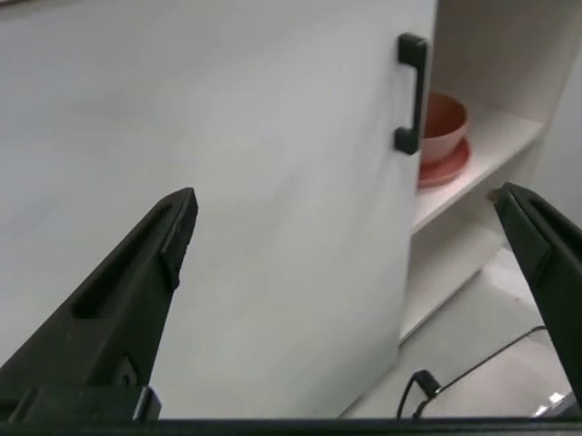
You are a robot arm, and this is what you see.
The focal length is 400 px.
Query: The surface at (372,390) — depth?
Result: roughly 72.9 centimeters
Query: what depth is the surface at (376,98) at
Result: roughly 28.5 centimeters
Query: Is the surface at (376,97) or is the surface at (78,382) the farther one from the camera?
Result: the surface at (376,97)
Query: What's the depth to the surface at (342,344)?
Result: roughly 45.6 centimeters
Query: Estimate the camera's range to the surface at (10,193).
Result: roughly 17.6 centimeters
Query: Measure how far the surface at (376,98) and the surface at (372,390) are from each other.
Result: roughly 61.2 centimeters
Query: camera to the surface at (302,91) distance pls
Result: roughly 24.1 centimeters
